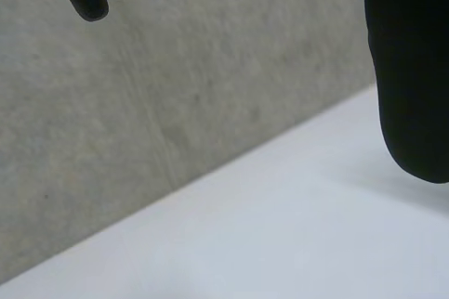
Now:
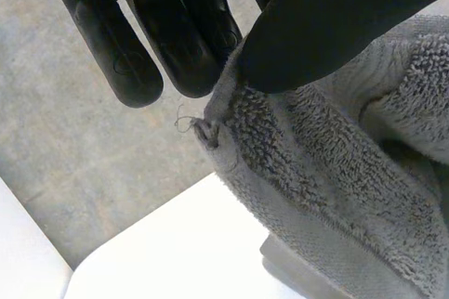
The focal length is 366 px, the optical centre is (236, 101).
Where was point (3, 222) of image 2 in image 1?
out of view
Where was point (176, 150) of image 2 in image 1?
out of view
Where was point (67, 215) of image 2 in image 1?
out of view
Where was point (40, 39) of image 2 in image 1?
out of view
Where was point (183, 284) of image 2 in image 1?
out of view
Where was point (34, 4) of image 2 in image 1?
out of view
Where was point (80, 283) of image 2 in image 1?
out of view
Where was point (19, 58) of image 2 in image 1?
out of view
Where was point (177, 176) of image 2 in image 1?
out of view
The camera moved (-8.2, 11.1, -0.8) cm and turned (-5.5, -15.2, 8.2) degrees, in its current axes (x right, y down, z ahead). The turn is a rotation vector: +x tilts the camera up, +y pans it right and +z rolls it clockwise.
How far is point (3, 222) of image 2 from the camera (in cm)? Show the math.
Match in image 1: out of view, so can't triangulate
Depth ≈ 52.8 cm
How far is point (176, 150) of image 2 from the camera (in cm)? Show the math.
Match in image 1: out of view, so can't triangulate
Depth ≈ 67.3 cm
